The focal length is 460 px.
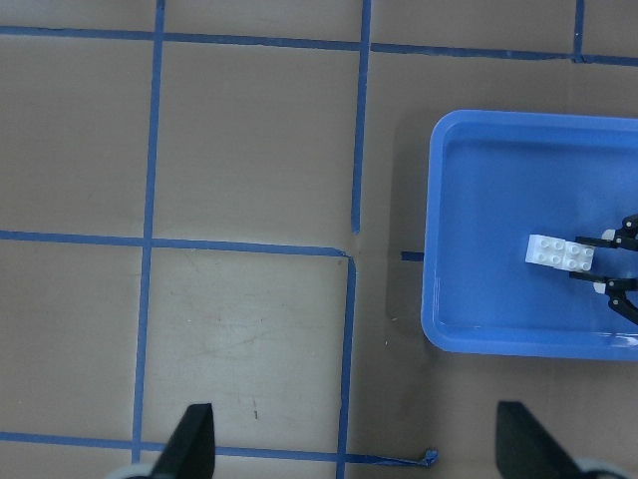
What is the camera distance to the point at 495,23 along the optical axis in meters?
0.540

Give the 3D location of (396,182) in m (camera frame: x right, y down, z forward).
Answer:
(0.087, -0.069, 0.540)

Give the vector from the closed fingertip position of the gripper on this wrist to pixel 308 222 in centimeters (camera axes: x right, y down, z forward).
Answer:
(-2.8, -8.0, 38.2)

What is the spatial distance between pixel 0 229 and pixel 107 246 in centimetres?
13.0

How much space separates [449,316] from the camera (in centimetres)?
53.8

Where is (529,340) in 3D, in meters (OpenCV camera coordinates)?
(0.231, 0.110, 0.512)

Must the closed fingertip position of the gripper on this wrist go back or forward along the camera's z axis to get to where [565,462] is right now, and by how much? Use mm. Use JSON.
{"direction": "back", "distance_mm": 49}

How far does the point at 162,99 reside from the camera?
1.786 feet

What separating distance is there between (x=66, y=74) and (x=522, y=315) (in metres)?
0.607

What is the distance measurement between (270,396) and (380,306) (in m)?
0.166

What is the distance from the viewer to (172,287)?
0.544 meters

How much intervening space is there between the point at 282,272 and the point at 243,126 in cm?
17.8

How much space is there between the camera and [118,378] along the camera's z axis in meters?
0.544

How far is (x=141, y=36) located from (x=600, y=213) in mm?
576

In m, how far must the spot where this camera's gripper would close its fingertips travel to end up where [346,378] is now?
0.395

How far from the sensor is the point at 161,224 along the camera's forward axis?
544 millimetres

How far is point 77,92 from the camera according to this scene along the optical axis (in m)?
0.546

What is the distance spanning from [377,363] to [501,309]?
0.158 m

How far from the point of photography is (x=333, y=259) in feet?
1.776

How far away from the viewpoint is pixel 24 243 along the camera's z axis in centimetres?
54.6

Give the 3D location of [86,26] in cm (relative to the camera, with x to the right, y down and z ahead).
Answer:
(-27.9, -25.5, 54.6)

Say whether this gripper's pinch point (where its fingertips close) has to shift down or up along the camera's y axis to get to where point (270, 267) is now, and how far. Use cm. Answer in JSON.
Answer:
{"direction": "up", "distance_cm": 2.6}
